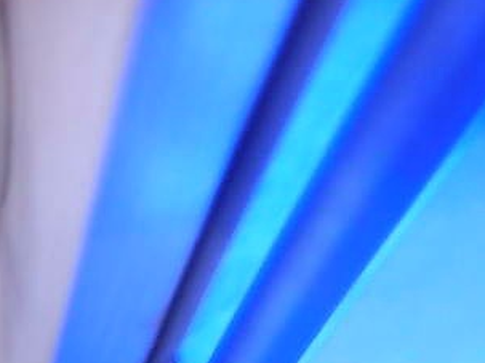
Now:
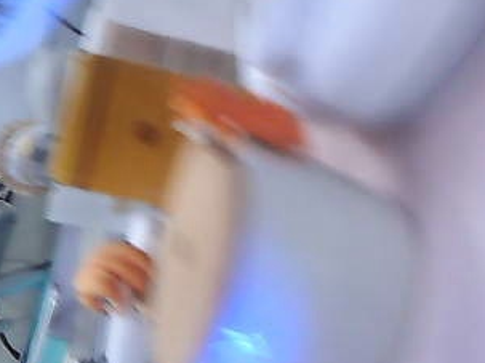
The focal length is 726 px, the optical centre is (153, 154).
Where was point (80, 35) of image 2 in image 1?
out of view
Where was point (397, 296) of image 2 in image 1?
out of view
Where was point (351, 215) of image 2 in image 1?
out of view
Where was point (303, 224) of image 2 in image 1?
out of view
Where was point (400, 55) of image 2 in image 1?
out of view
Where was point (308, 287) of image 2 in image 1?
out of view
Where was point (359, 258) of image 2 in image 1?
out of view
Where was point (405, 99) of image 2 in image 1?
out of view
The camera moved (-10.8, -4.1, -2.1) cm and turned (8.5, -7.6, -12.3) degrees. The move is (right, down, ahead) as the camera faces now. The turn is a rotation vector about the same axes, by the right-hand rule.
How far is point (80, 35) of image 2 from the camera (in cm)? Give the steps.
In image 1: out of view, so can't triangulate
Estimated depth ≈ 64.9 cm
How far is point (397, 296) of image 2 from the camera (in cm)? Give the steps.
In image 1: out of view, so can't triangulate
Estimated depth ≈ 26.3 cm
